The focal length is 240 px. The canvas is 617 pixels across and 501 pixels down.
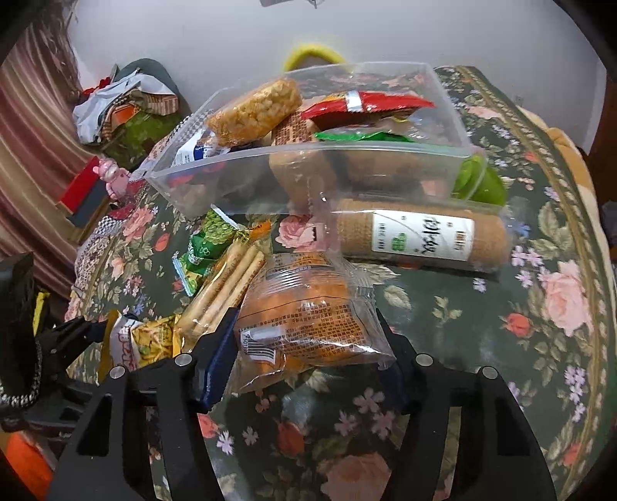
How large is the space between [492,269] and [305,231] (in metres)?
0.137

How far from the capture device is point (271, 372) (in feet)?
0.303

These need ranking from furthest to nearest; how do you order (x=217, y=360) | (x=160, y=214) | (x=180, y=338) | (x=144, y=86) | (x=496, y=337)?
(x=144, y=86) → (x=160, y=214) → (x=180, y=338) → (x=496, y=337) → (x=217, y=360)

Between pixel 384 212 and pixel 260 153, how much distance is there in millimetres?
82

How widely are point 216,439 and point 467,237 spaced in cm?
19.3

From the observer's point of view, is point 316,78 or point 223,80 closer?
point 316,78

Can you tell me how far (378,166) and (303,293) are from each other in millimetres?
80

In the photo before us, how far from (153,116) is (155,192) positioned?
1.305 meters

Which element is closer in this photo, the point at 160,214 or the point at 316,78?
the point at 316,78

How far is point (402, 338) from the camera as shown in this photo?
0.087m

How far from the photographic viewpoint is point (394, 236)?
125 mm

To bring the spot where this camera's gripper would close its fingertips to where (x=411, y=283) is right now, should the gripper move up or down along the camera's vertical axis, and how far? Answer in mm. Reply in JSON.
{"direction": "up", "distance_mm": 19}

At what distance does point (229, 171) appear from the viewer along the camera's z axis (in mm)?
158

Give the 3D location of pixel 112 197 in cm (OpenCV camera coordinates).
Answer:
(-79.7, -24.5, 75.4)

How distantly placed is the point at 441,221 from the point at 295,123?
129 millimetres

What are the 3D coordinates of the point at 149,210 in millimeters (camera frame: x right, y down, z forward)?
(-214, -64, 282)

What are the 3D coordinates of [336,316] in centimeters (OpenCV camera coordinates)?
(1.4, 2.4, 9.1)

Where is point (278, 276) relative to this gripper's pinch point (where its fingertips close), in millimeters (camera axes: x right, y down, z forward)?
(-12, -27, -17)

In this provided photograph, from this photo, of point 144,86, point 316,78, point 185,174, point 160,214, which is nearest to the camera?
point 185,174

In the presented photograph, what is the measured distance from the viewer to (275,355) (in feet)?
0.295

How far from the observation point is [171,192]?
0.651 feet

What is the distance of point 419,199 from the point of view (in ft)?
0.414

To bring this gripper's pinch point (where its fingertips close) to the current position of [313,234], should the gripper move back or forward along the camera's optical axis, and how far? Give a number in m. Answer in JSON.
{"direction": "forward", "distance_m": 0.049}

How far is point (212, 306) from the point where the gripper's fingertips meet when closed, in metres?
0.056

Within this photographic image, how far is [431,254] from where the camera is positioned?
4.75 inches

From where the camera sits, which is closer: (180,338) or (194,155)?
(180,338)

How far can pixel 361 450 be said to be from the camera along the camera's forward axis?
0.091 metres
